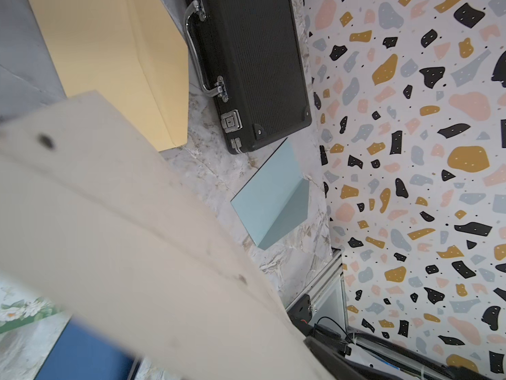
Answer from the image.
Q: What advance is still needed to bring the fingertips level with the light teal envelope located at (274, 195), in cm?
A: Looks like 37.9 centimeters.
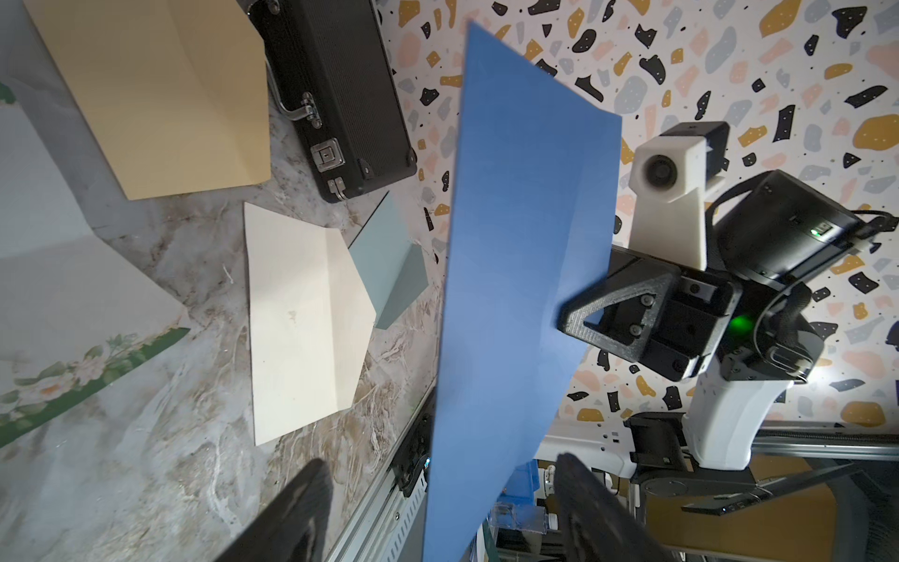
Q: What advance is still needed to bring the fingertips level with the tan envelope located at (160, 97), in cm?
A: Looks like 22.7 centimeters.
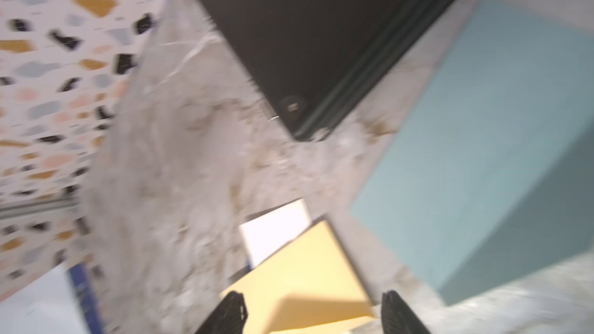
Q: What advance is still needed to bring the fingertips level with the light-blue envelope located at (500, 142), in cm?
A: Looks like 12.5 centimeters.
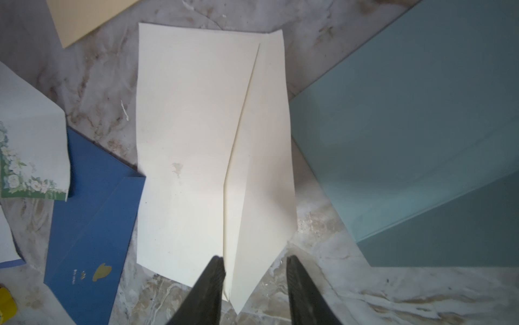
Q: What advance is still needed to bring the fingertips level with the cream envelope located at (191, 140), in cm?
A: Looks like 8.4 centimeters.
